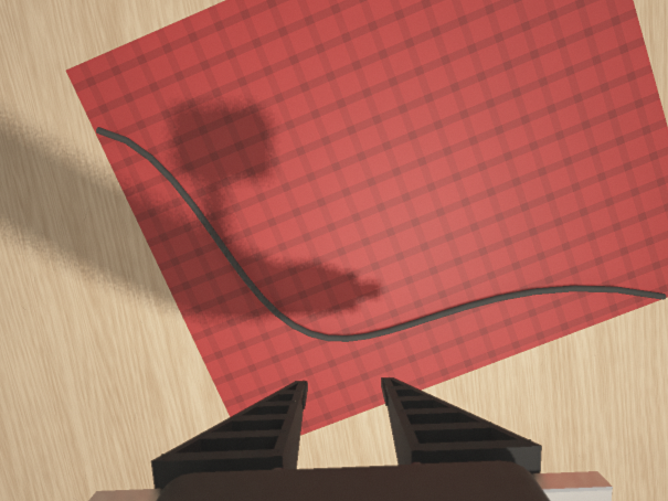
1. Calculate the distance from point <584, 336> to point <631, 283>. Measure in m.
about 0.050 meters
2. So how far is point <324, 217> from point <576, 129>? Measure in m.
about 0.184 meters
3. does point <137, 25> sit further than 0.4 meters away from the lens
no
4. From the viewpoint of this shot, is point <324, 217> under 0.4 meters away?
yes
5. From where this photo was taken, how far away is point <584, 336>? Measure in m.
about 0.253 meters
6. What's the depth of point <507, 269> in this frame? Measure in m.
about 0.247 meters
